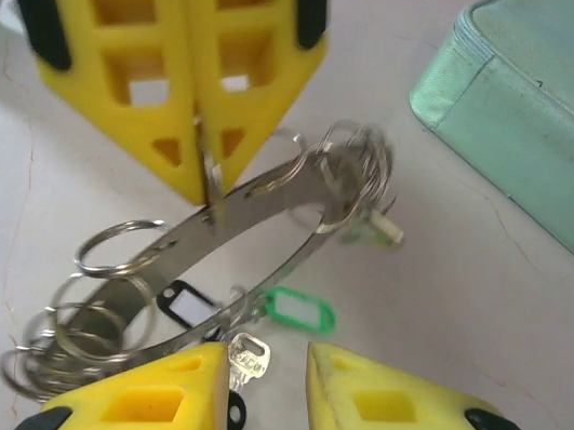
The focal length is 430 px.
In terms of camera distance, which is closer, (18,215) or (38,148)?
(18,215)

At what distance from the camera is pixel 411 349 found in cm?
27.1

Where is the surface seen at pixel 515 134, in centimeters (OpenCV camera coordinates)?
(18.1, -6.4, 34.5)

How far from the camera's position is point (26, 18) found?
0.208 ft

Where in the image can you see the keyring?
[267, 193]

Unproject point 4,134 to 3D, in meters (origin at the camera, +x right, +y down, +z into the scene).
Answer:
(-0.189, -0.054, 0.272)

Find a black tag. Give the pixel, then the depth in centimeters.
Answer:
[186,303], 24.5 centimeters

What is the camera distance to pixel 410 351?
269 mm

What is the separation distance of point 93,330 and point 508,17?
402 mm

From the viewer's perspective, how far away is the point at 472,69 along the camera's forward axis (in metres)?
0.346

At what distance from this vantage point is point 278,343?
0.815 feet

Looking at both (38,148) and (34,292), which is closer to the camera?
(34,292)

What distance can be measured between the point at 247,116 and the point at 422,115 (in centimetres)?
35.3

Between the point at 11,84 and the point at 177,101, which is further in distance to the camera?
the point at 11,84

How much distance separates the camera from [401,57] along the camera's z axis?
1.503ft

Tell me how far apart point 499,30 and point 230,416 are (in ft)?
1.143

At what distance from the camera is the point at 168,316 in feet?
0.778

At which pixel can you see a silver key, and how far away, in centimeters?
(251, 359), 23.8 centimeters

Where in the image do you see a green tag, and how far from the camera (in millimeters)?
[297, 310], 263 millimeters

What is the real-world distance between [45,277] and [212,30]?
0.211 metres

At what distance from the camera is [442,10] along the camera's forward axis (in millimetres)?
549
